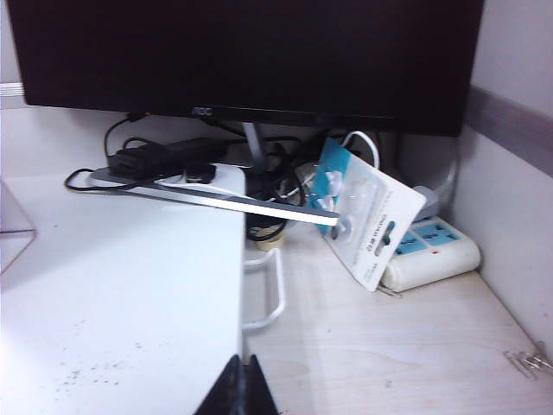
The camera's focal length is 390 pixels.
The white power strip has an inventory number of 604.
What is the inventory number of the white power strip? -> Number 604
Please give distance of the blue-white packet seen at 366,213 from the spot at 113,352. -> About 25 cm
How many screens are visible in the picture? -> There is one screen.
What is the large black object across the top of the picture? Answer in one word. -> Monitor
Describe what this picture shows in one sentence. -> A desk with a black AOC screen above a white surface, tangled dark cables, a blue and white package, and a white power strip with blue socket panels.
